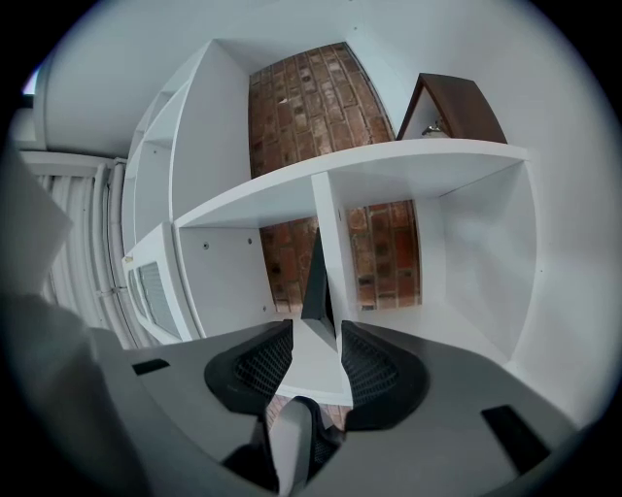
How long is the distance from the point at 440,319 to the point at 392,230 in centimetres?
25.0

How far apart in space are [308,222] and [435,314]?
1.330 feet

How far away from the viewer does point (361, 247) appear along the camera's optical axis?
40.3cm

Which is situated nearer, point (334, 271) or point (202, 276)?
point (334, 271)

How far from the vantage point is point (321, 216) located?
0.395ft

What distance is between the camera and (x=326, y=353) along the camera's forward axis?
23.2 centimetres

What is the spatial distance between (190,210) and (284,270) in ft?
1.057

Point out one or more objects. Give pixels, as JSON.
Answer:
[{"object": "box", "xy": [453, 107]}]

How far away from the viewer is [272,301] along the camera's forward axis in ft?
1.327

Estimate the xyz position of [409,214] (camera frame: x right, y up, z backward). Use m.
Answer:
(0.262, 0.092, -0.357)

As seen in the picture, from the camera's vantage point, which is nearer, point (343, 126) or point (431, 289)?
point (431, 289)

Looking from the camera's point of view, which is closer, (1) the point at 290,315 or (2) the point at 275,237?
(1) the point at 290,315

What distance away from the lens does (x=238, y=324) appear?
272mm

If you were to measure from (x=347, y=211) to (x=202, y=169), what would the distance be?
1.213 ft

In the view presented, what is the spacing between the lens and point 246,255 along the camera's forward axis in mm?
336

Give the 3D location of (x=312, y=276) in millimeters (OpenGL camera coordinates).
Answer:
(-1, -25, -123)

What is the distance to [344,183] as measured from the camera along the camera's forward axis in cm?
15.5

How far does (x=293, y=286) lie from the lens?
1.557 ft
